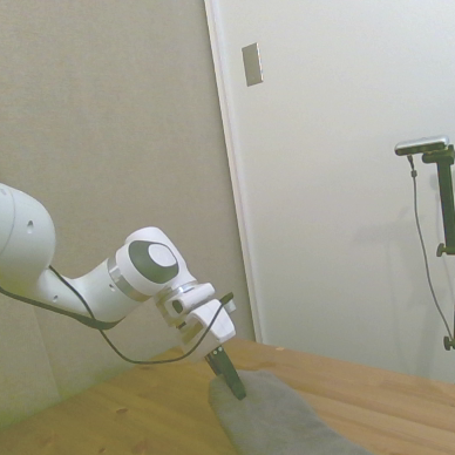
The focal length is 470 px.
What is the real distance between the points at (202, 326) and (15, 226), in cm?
33.7
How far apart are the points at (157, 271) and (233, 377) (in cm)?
23.4
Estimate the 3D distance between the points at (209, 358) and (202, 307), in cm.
12.5
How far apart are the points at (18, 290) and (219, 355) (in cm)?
33.9
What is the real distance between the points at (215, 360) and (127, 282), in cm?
21.1
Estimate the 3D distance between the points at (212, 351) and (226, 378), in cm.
5.4
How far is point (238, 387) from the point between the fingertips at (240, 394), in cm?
1.6
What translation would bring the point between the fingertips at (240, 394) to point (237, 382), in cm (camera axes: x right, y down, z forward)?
-0.6, -2.2, -0.6
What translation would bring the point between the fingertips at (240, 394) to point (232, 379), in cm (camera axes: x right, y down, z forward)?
-1.4, -2.9, -0.9
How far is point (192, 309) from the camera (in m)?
0.76
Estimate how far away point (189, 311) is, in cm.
77.2
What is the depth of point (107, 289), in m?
0.74
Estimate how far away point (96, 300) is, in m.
0.74
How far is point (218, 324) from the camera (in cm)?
75.5
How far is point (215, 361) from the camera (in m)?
0.83
